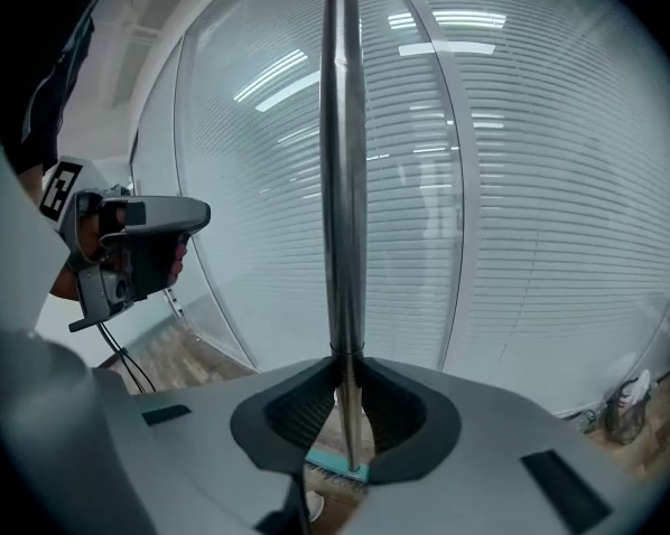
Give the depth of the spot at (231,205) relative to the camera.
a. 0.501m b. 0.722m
a
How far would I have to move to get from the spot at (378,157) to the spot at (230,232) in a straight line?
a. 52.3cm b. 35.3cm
a
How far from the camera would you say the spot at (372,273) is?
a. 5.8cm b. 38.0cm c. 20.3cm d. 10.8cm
b
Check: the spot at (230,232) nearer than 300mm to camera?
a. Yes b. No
b
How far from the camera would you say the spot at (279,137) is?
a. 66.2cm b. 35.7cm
b
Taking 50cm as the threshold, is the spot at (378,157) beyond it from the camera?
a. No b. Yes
a
